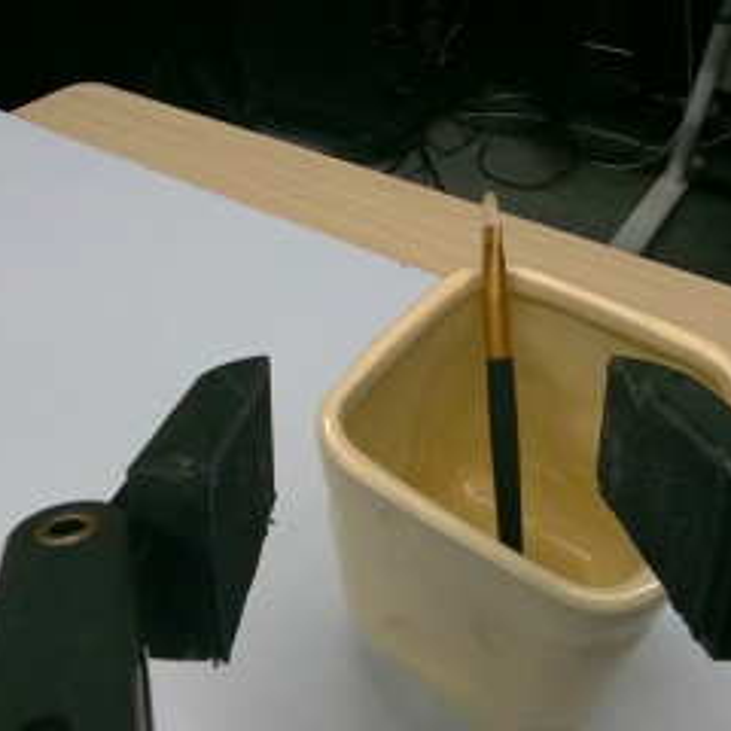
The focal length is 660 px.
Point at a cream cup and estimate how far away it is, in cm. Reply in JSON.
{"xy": [501, 607], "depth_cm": 13.0}
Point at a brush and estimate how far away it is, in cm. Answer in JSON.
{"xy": [494, 379], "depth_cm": 17.5}
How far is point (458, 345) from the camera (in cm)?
19.0
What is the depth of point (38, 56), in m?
1.27
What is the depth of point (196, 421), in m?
0.08
